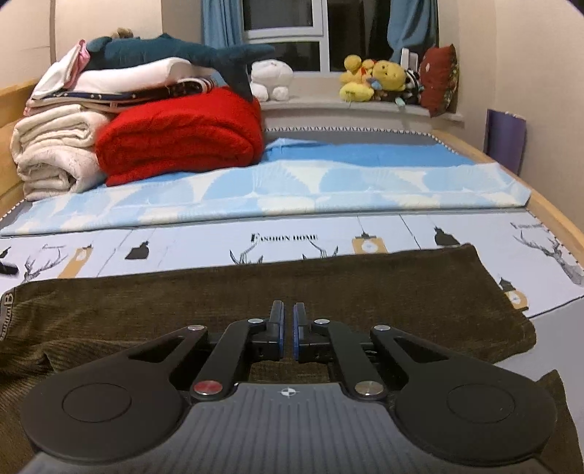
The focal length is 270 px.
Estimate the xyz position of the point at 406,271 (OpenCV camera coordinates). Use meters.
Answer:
(0.189, 0.044, 0.409)

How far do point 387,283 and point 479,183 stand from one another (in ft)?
1.775

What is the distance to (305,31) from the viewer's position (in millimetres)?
1580

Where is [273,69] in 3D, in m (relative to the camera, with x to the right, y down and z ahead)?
(-0.078, -0.848, 1.127)

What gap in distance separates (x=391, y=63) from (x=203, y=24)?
1.265 metres

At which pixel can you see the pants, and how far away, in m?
(365,284), 0.392 m

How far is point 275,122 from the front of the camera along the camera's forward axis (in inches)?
47.71

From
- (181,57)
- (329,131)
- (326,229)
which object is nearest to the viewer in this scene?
(326,229)

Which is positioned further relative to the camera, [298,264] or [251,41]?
[251,41]

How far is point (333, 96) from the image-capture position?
1240 millimetres

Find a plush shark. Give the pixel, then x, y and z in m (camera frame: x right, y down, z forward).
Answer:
[183,51], at (-0.385, -0.699, 0.750)

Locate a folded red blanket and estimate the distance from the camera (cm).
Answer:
(175,142), 73.9 cm

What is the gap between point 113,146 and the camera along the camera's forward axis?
0.718 m

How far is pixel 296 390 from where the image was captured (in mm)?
56

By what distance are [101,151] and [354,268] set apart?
87.3 centimetres

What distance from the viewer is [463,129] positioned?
3.625 ft

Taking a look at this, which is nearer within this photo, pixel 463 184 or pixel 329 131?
pixel 463 184

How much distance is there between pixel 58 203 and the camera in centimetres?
73.4

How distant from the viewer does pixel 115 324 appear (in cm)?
33.9

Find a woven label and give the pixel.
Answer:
(7, 306)

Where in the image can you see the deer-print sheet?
(204, 251)

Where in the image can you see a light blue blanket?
(329, 182)

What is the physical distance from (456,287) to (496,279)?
9.9 centimetres
